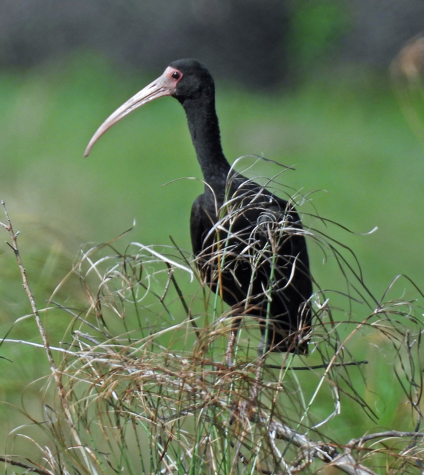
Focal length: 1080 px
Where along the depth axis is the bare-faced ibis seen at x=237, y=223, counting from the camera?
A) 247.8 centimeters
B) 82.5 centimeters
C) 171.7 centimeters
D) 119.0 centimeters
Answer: D
